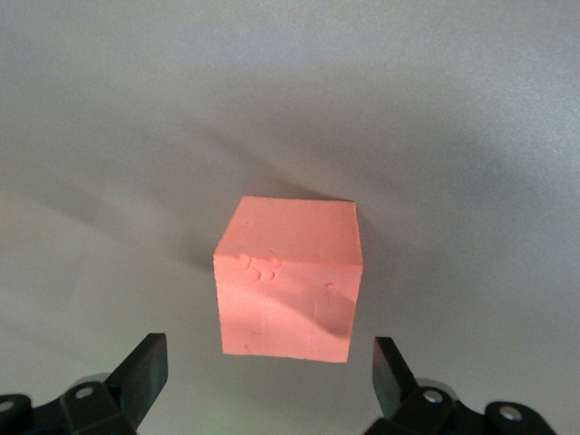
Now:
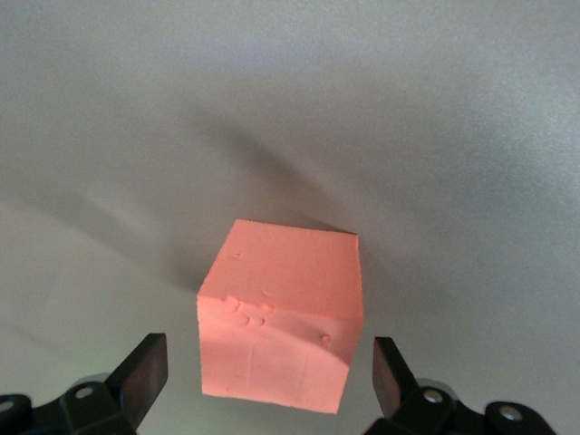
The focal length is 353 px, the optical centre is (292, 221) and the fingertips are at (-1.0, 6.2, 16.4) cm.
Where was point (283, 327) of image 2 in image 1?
[292, 279]
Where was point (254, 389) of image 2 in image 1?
[270, 344]
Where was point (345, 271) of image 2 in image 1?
[345, 230]
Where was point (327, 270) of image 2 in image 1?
[328, 230]
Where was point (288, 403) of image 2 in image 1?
[302, 356]
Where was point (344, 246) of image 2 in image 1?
[343, 211]
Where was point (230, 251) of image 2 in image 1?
[239, 220]
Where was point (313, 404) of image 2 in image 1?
[325, 355]
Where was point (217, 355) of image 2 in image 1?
[234, 312]
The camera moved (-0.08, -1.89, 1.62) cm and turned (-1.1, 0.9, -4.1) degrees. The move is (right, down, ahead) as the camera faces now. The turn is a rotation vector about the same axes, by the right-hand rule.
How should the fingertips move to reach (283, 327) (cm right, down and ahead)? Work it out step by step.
In image 1: (292, 279)
Lens distortion: small
Without the rotation = (292, 279) rotated by (1.1, -0.9, 4.1) degrees = (283, 272)
Parallax in y = 272 - 327 = -55 px
Pixels from centre = 272 - 221 = 51 px
Depth = (focal length · move down - pixels from centre · move ahead) / parallax = (353 · (-1.89) - 51 · 1.62) / (-55) = (-667.17 - 82.62) / (-55) = -749.79 / (-55) = 13.6 cm
Right of the camera = (x - centre x) · depth / focal length = (283 - 292) · 13.6 / 353 = -0.3 cm
Down from the camera = (y - centre y) · depth / focal length = (327 - 221) · 13.6 / 353 = 4.1 cm
Offset = (right, down, depth) - fingertips = (-0.3, 4.1, 13.6) - (-1.0, 6.2, 16.4) = (0.7, -2.1, -2.8) cm
Between the fingers? no
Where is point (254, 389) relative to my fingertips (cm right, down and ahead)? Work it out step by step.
In image 1: (270, 344)
Lens distortion: small
Without the rotation = (270, 344) rotated by (1.1, -0.9, 4.1) degrees = (256, 335)
Parallax in y = 335 - 389 = -54 px
Pixels from centre = 335 - 221 = 114 px
Depth = (focal length · move down - pixels from centre · move ahead) / parallax = (353 · (-1.89) - 114 · 1.62) / (-54) = (-667.17 - 184.68) / (-54) = -851.85 / (-54) = 15.8 cm
Right of the camera = (x - centre x) · depth / focal length = (254 - 292) · 15.8 / 353 = -1.7 cm
Down from the camera = (y - centre y) · depth / focal length = (389 - 221) · 15.8 / 353 = 7.5 cm
Offset = (right, down, depth) - fingertips = (-1.7, 7.5, 15.8) - (-1.0, 6.2, 16.4) = (-0.7, 1.3, -0.6) cm
Between the fingers? maybe
